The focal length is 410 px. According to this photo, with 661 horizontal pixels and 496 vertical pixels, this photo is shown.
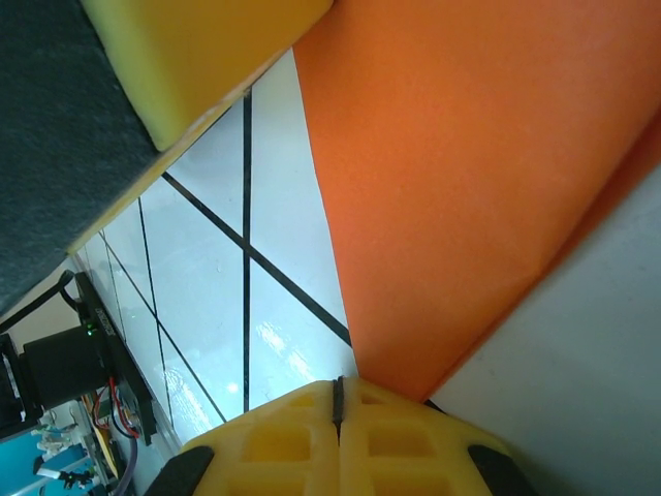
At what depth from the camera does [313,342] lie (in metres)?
0.103

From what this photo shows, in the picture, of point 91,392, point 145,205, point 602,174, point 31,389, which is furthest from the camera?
point 91,392

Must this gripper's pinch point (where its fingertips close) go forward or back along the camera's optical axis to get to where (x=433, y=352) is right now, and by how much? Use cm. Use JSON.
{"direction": "back", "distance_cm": 2.1}

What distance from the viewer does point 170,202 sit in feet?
0.520

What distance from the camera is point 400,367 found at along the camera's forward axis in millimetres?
80

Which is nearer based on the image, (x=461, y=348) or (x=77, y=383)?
(x=461, y=348)

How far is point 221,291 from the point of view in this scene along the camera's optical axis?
0.470ft

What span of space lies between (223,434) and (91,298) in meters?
0.410

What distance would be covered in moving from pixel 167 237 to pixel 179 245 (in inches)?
0.52

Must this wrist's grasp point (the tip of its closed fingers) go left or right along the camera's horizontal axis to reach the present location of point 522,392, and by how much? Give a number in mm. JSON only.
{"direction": "right", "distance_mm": 26}

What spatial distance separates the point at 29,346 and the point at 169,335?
212 mm

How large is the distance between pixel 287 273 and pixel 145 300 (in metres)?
0.174

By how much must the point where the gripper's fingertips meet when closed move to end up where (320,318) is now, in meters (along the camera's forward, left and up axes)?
(0.004, 0.004, 0.019)

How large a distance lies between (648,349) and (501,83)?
0.117 ft

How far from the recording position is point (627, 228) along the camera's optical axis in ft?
0.145

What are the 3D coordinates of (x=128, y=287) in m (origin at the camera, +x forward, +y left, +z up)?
(0.272, 0.135, -0.024)

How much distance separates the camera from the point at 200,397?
0.203 m

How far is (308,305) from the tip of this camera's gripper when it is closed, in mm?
24

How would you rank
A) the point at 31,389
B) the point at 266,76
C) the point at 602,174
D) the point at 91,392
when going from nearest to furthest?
the point at 602,174 < the point at 266,76 < the point at 31,389 < the point at 91,392

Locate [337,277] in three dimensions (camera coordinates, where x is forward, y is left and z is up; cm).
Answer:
(8.8, -0.2, -0.5)

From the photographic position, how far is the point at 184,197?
5.77 inches

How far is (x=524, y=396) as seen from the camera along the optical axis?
6.0 centimetres

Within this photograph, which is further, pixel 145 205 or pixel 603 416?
pixel 145 205

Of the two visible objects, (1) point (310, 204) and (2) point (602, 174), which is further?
(1) point (310, 204)

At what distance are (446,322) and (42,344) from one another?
0.390 meters

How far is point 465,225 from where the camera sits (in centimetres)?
6.0

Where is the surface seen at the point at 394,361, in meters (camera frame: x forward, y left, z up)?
(0.081, -0.013, -0.022)
